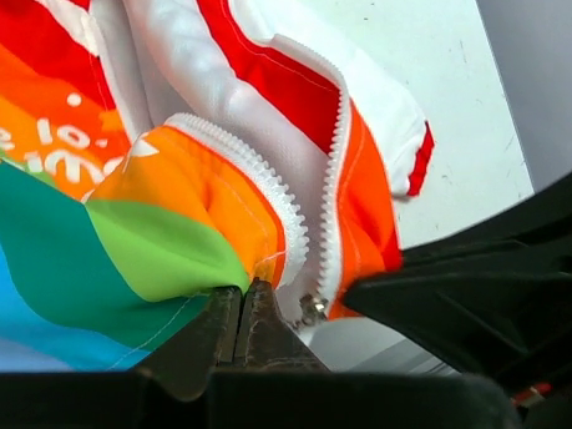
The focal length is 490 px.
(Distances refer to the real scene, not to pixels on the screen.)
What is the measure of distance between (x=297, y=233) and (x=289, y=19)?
304 millimetres

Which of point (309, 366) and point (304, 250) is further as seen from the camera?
point (304, 250)

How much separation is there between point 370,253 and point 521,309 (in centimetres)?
6.9

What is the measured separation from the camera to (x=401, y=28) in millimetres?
512

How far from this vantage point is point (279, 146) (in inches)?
7.38

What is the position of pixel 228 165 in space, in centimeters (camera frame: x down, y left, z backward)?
(-1.6, 1.9, -16.2)

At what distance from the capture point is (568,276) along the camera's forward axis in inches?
6.79

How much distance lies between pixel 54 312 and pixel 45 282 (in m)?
0.01

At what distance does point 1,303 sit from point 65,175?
0.14m

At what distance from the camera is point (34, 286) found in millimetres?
154

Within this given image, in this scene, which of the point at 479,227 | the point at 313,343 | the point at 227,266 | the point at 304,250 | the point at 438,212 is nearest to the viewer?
the point at 227,266

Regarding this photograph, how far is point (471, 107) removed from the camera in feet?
1.82

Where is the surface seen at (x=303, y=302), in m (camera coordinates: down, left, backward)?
(0.031, -0.006, -0.174)

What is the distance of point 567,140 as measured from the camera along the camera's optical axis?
0.61 m

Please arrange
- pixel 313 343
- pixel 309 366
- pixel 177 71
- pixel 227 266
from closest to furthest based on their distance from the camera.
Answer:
pixel 309 366 → pixel 227 266 → pixel 177 71 → pixel 313 343

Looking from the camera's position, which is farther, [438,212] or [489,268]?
[438,212]

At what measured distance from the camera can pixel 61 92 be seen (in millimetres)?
298

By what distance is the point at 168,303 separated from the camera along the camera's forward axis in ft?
0.49

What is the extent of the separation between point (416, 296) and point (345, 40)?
32.9 centimetres

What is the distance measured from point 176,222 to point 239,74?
0.10 metres

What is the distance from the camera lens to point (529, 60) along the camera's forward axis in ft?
2.04

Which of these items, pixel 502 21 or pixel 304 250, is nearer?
pixel 304 250

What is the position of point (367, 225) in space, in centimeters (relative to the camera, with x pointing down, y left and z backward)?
(0.4, -2.9, -17.9)
